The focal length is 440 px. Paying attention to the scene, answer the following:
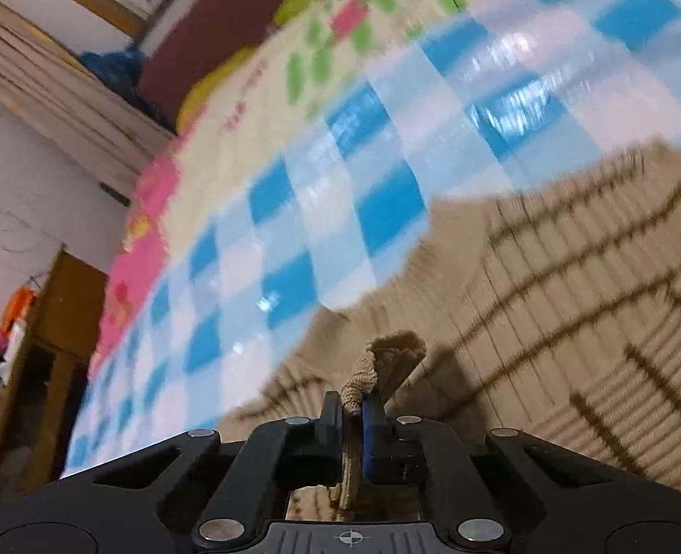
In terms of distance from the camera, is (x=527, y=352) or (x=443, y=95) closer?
(x=527, y=352)

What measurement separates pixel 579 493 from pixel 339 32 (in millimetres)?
676

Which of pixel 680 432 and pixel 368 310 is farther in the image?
pixel 368 310

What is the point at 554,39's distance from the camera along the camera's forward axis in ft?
0.778

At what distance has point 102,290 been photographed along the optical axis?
1.388 meters

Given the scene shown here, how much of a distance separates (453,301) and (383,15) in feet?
1.505

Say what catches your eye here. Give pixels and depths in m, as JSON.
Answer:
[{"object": "sleeve cuff", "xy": [382, 365], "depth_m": 0.129}, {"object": "wooden cabinet", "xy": [44, 335], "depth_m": 1.166}]

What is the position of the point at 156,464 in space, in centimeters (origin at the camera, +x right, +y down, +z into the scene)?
(-3.4, 3.4, 7.0)

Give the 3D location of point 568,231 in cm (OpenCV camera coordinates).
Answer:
(10.1, -2.1, 17.7)

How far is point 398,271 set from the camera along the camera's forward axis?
0.269 meters

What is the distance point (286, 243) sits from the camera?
1.253 ft

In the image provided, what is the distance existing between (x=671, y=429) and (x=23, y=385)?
4.949 ft

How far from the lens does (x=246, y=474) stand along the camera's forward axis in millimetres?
69

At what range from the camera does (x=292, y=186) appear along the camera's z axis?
39.8 cm

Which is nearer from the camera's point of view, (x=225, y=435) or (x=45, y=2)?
(x=225, y=435)

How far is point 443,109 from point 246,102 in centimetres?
56.0

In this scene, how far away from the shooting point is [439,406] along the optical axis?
0.634ft

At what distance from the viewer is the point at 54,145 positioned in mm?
2014
